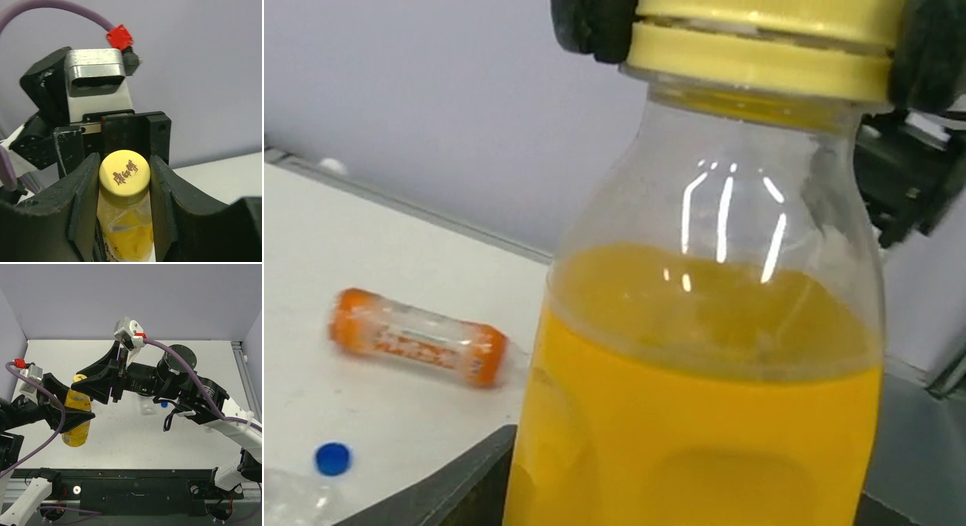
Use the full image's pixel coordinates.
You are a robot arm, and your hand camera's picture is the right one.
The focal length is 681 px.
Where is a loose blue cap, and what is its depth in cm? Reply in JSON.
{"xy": [334, 457], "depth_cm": 62.2}
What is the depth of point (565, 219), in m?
0.951
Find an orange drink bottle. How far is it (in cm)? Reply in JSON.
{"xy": [413, 334], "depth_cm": 69.5}
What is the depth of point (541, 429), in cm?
8.8
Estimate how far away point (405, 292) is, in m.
0.808
